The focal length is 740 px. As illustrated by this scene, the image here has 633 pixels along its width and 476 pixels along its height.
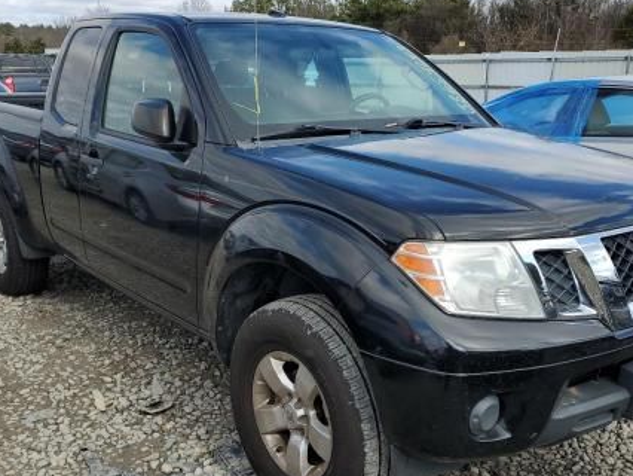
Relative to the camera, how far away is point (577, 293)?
221 centimetres

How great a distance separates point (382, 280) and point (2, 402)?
2.34m

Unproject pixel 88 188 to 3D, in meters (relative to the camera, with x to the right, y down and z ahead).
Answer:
(-1.15, -0.25, 3.74)

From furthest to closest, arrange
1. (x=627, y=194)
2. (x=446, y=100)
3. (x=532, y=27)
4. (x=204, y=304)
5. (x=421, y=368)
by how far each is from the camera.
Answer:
(x=532, y=27) → (x=446, y=100) → (x=204, y=304) → (x=627, y=194) → (x=421, y=368)

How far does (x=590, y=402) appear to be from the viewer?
7.34 ft

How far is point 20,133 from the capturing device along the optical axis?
14.7ft

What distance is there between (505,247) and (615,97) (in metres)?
3.85

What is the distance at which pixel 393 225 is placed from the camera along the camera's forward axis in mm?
2229

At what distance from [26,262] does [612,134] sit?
13.9ft

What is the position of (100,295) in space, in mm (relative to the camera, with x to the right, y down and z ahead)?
(-1545, 410, 5277)

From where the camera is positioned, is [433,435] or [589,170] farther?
[589,170]

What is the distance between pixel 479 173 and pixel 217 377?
193 centimetres

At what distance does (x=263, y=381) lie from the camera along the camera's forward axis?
2.63 meters

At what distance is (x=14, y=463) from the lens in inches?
120

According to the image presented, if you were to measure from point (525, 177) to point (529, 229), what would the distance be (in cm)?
39

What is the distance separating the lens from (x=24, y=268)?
4.96 meters

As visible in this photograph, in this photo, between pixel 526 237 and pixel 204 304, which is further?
pixel 204 304

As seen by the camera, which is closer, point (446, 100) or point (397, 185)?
point (397, 185)

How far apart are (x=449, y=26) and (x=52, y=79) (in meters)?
42.2

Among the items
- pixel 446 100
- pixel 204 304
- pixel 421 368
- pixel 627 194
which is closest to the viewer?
pixel 421 368

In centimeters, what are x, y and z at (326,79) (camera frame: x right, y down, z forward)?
(5, -73, 343)

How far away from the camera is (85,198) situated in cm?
378

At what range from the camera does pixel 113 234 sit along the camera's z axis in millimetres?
3602
